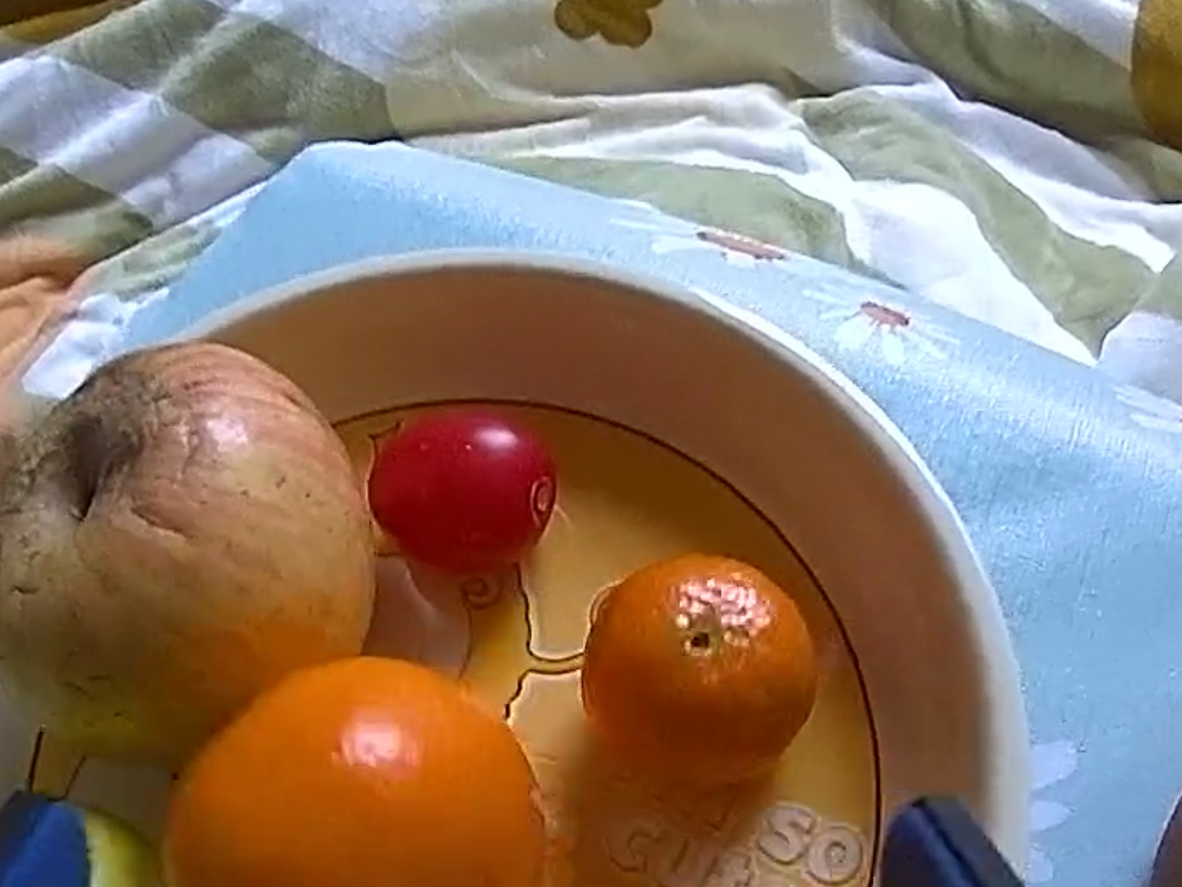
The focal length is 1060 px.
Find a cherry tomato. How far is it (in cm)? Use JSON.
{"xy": [458, 485], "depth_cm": 18.9}
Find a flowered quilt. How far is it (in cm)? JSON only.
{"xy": [986, 2], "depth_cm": 48.2}
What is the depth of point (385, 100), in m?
0.57
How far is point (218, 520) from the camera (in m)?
0.15
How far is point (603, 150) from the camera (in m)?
0.53
